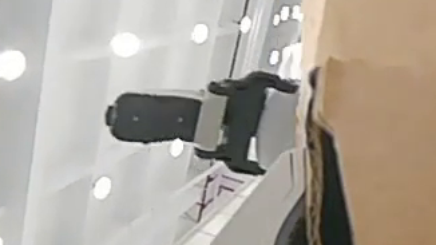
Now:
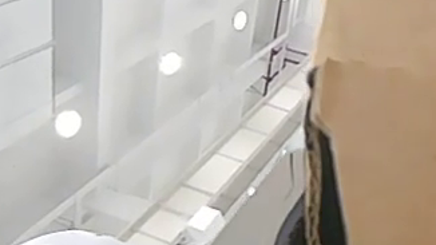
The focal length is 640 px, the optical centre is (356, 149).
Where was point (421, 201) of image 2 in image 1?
moved
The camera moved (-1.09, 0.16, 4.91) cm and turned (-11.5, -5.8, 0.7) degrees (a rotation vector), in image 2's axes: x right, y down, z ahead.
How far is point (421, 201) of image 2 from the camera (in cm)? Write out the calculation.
In image 1: it moved, so can't triangulate
Depth ≈ 6.4 cm
